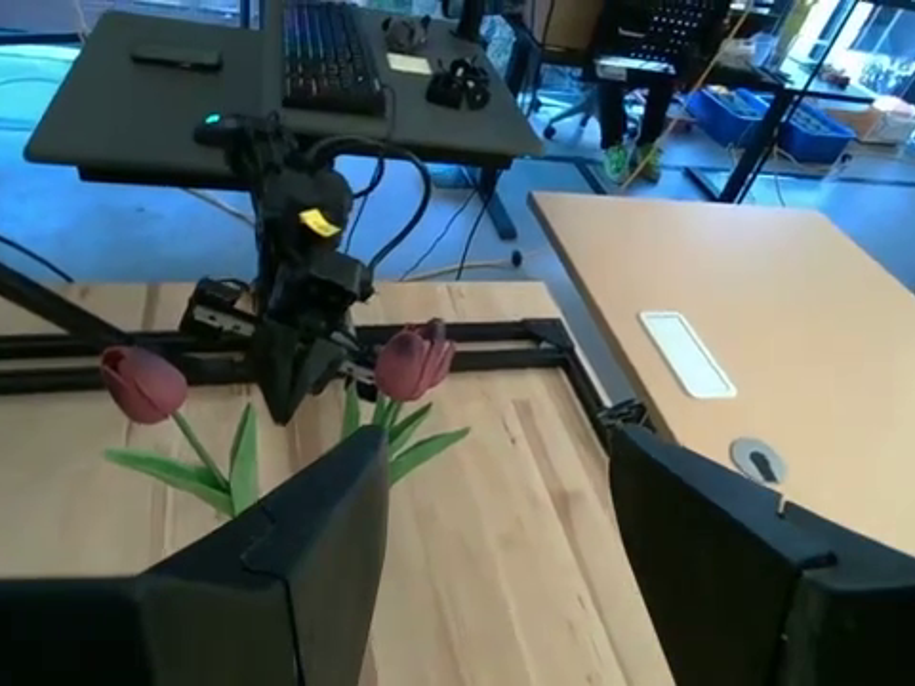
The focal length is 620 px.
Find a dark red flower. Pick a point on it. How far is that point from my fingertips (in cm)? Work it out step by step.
Where the fingertips would meet: pixel (509, 449), depth: about 10.9 cm
Dark red flower: pixel (147, 387), depth: about 32.5 cm
Forward = object depth - fingertip depth = 32.5 - 10.9 = 21.6 cm
Right of the fingertips: about -17.0 cm
Down from the fingertips: about 0.5 cm
Total distance = sqrt(forward^2 + right^2 + down^2) = sqrt(21.6^2 + (-17.0)^2 + 0.5^2) = 27.5 cm
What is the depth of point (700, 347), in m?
0.973
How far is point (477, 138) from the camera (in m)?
1.032
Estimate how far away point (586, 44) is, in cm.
226.9
